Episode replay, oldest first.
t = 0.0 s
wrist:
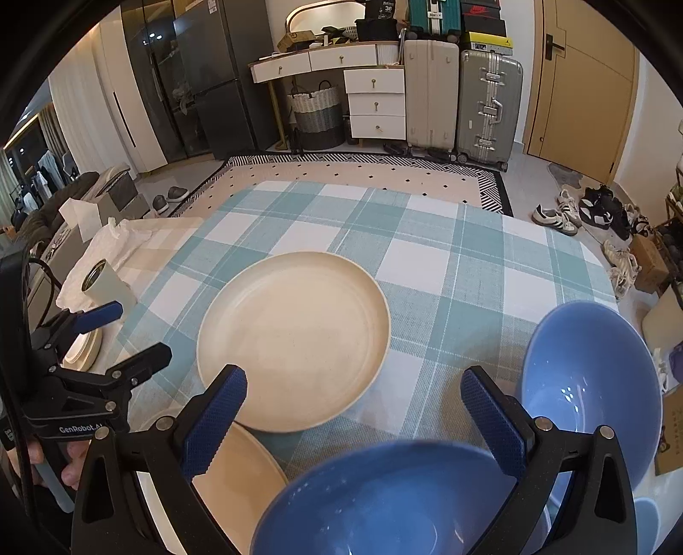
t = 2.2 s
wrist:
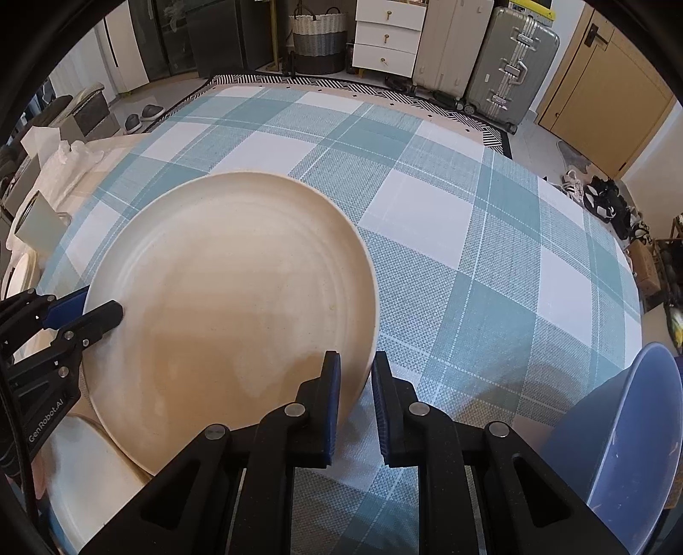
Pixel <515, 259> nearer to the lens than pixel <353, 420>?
No
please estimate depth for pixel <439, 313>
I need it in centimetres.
15.3
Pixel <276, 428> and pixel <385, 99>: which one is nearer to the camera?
pixel <276, 428>
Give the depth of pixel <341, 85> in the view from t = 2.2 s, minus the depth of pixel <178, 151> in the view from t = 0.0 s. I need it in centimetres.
-71.3
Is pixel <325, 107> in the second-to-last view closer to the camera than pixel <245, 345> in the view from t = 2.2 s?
No
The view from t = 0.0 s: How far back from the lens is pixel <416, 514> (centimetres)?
13.1
